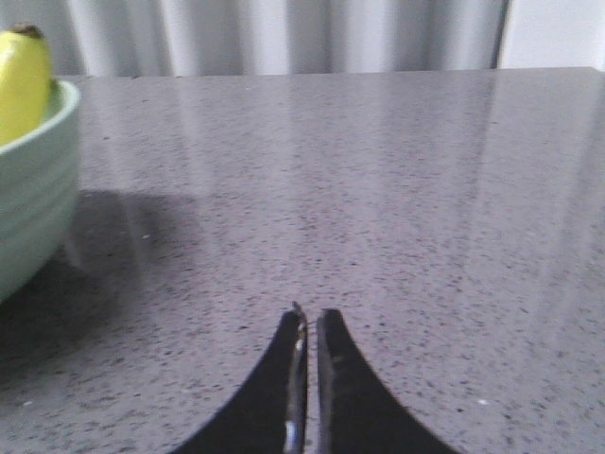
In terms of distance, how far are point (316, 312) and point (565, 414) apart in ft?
0.36

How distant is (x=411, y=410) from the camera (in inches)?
7.10

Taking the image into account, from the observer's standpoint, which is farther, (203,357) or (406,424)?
(203,357)

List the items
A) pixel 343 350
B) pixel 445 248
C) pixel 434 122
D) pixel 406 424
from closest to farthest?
pixel 406 424, pixel 343 350, pixel 445 248, pixel 434 122

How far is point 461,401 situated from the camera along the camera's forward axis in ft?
0.60

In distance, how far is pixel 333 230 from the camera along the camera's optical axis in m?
0.29

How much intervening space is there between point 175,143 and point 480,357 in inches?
13.09

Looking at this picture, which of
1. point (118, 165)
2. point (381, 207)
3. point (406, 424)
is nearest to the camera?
point (406, 424)

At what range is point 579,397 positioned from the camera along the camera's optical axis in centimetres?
18.1

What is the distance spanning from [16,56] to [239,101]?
0.31 meters

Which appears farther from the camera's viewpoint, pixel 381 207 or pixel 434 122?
pixel 434 122

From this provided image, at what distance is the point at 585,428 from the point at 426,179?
0.21m

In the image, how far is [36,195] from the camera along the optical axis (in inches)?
7.75

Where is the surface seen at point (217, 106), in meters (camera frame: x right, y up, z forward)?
(-0.101, 0.126, 0.529)

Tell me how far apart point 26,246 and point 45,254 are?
0.079ft

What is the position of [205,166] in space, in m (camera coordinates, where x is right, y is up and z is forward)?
(-0.084, 0.042, 0.387)

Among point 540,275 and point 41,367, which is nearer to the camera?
point 41,367

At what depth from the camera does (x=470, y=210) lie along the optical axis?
308 mm

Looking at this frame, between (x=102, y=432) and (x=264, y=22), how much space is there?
1.790 feet

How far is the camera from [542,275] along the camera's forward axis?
247 millimetres

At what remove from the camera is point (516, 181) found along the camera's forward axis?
341 millimetres

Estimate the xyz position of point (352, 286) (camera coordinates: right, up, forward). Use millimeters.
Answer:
(24, -37, 246)

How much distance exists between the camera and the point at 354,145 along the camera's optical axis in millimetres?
413
